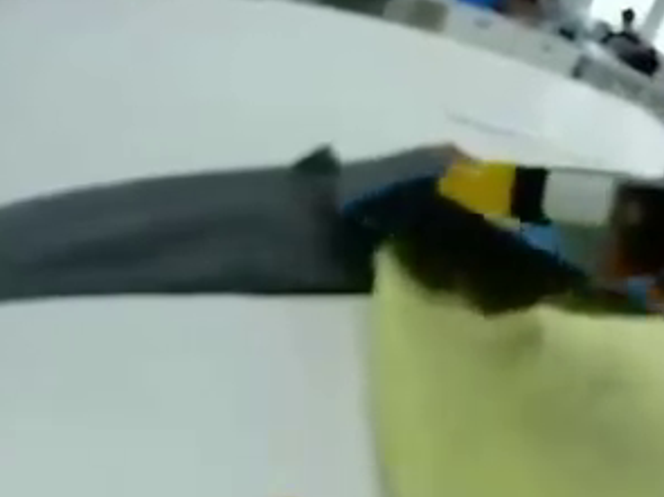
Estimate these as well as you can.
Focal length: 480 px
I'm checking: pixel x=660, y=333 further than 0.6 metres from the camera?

No.

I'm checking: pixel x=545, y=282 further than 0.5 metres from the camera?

No.

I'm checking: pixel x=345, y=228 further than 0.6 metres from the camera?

No.

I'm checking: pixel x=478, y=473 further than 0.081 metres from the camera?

Yes.

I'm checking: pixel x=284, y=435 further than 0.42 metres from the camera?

No.

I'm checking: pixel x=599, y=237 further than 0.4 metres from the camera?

No.

